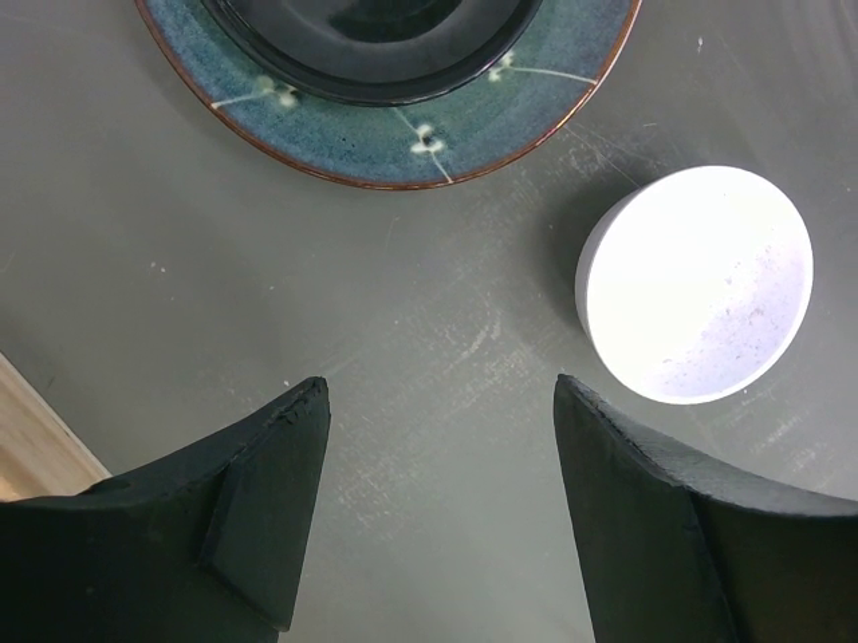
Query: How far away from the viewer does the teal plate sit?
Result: 226 millimeters
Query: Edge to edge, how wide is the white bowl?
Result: 111 millimeters
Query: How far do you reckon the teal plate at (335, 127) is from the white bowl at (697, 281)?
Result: 208 millimeters
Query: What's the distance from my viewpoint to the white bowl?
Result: 289 millimeters
